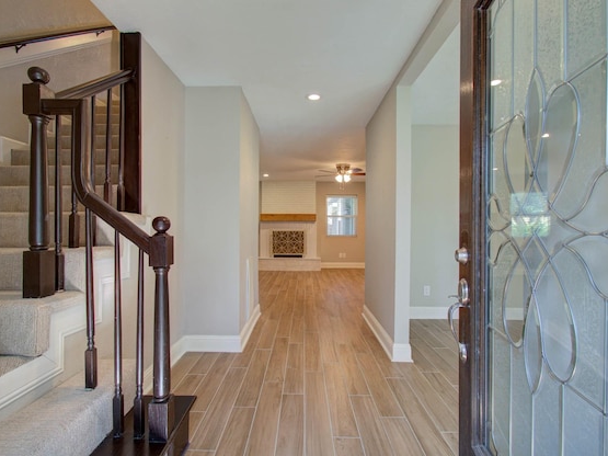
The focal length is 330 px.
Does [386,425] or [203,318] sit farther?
[203,318]

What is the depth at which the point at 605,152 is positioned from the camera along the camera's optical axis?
0.59m

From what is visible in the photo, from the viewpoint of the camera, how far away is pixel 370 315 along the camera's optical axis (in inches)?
150

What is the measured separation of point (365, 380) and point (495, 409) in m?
1.69

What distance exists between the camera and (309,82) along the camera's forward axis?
114 inches

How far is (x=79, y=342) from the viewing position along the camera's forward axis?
128cm

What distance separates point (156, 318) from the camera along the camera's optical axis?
1147mm

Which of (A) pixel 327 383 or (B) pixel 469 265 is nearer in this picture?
(B) pixel 469 265

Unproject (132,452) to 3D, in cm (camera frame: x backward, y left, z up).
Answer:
(-108, 58, -75)

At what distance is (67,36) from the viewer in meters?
3.04

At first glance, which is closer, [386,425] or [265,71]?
[386,425]

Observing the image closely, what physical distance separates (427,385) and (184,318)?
2065mm

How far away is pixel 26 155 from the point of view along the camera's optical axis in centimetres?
250

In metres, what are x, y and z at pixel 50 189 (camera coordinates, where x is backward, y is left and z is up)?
(-1.96, 1.54, 0.24)

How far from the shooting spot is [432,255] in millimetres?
4233

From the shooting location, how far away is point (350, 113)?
3.74 meters

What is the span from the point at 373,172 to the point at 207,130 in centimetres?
189

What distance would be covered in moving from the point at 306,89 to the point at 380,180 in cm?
117

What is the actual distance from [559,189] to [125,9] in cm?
232

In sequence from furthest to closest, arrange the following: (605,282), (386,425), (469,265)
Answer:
(386,425) > (469,265) > (605,282)

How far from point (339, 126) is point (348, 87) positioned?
48.7 inches

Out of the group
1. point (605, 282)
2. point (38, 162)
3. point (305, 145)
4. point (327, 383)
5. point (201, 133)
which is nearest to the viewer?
point (605, 282)

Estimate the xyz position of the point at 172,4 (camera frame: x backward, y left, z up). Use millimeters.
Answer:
(-1864, 754, 1276)
